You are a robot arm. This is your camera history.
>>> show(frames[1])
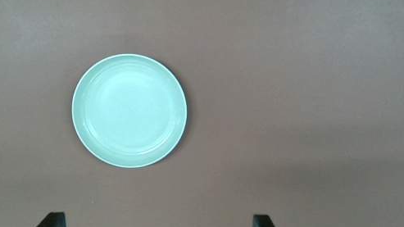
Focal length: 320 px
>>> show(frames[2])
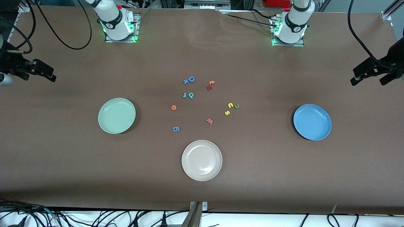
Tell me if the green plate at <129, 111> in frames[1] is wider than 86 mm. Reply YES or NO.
YES
